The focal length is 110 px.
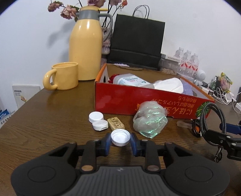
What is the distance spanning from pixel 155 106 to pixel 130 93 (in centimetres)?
5.4

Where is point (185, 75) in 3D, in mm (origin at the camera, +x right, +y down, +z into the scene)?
(387, -201, 570)

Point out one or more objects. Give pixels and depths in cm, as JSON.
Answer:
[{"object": "small tan block", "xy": [116, 123], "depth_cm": 20.1}, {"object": "folded white cloth", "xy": [168, 86], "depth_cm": 30.9}, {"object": "yellow mug", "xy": [64, 78], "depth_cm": 30.7}, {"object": "yellow jug", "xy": [85, 49], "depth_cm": 35.2}, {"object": "white bottle cap", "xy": [120, 137], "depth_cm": 16.2}, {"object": "black paper bag", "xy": [135, 45], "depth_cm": 48.7}]

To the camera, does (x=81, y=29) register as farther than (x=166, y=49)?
No

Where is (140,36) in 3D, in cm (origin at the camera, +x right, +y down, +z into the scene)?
(10.0, -35.6, 46.1)

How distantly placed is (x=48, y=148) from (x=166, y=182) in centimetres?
17.1

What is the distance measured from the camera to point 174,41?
54.7 cm

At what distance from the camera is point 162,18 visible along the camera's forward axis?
0.471m

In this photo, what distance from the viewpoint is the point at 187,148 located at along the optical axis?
0.579 feet

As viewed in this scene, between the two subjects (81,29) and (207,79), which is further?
(207,79)

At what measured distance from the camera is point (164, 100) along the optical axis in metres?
0.226

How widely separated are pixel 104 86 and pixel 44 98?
0.199 metres

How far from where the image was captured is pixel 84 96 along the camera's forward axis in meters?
0.304

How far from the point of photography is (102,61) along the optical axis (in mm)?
537

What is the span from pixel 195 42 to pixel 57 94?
2.736 feet

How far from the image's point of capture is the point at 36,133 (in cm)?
16.1

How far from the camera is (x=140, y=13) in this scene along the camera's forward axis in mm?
470

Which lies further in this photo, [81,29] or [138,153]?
[81,29]
